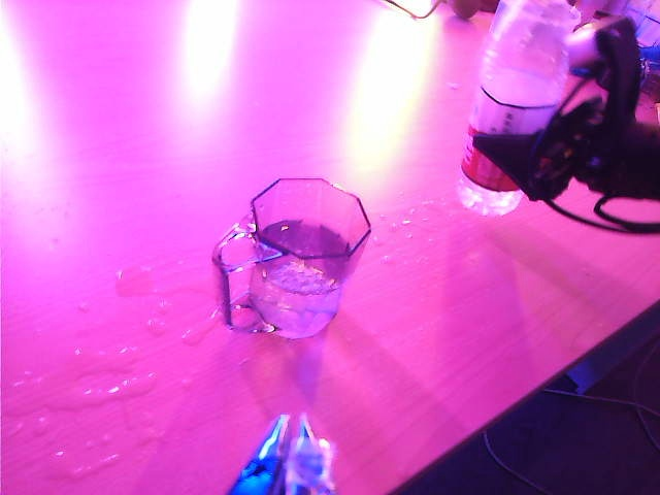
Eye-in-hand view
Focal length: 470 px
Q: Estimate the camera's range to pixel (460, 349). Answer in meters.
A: 0.388 meters
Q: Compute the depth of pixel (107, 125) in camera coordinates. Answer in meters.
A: 0.505 meters
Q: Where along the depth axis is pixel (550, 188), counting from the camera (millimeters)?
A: 399 millimeters
